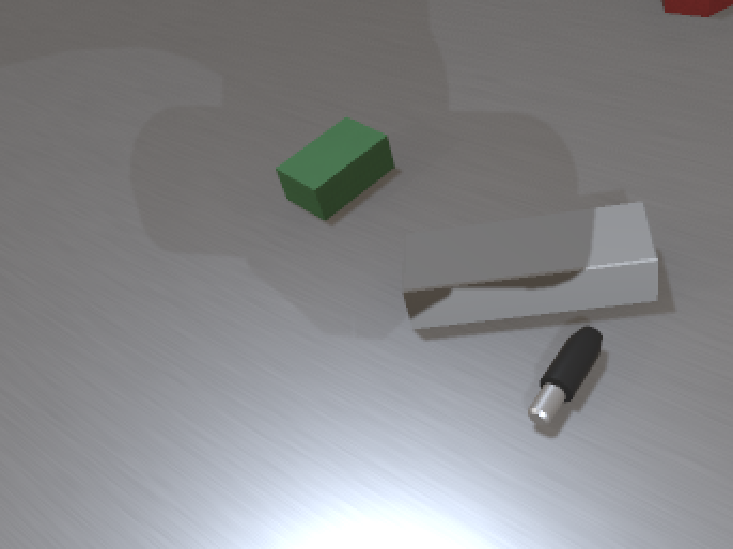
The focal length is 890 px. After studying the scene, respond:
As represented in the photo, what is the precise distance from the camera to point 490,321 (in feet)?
1.14

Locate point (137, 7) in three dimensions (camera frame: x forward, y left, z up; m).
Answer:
(0.626, 0.158, 0.183)

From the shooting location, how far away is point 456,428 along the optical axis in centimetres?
31.5

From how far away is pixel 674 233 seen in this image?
1.177 ft

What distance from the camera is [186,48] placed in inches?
22.32

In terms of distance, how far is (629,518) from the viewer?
0.28 meters

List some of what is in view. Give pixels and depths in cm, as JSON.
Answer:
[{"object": "block", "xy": [531, 265], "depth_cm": 33.2}, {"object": "plug", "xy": [565, 374], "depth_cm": 30.6}]

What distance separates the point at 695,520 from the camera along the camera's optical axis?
0.27 meters

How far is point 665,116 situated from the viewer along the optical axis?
412mm

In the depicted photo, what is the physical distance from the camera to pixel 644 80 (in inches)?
17.13

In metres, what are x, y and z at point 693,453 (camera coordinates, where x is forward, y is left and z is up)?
(0.287, -0.106, -0.058)
